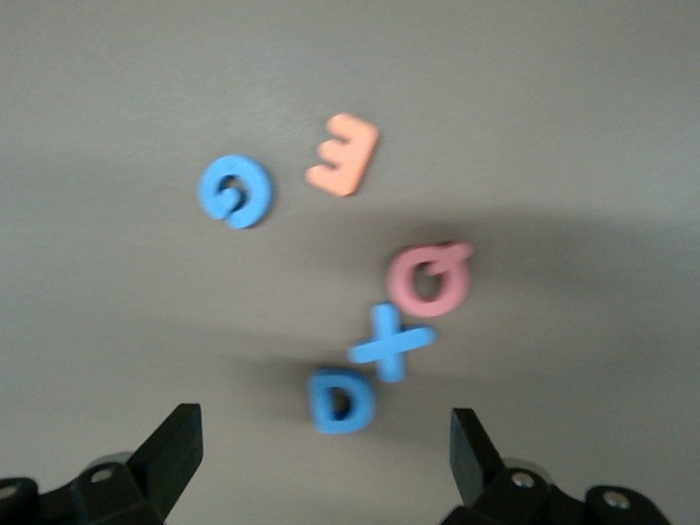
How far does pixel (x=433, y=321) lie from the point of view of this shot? It's about 20 centimetres away.
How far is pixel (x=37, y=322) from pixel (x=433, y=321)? Straight line: 21 centimetres.
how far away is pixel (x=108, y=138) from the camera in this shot Looks like 20 centimetres.
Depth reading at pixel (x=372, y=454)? Estimated at 21 centimetres.
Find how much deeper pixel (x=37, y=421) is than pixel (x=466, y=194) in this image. Pixel (x=37, y=421) sits 5 centimetres further back.
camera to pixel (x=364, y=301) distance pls 20 centimetres from the camera.
